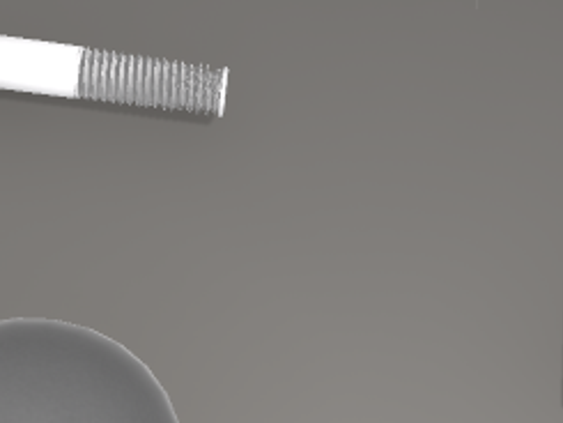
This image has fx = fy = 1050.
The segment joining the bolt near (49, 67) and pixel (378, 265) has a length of 86 millimeters.
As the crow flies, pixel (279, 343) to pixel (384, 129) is 60 millimeters.
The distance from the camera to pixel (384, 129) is 257 millimeters.
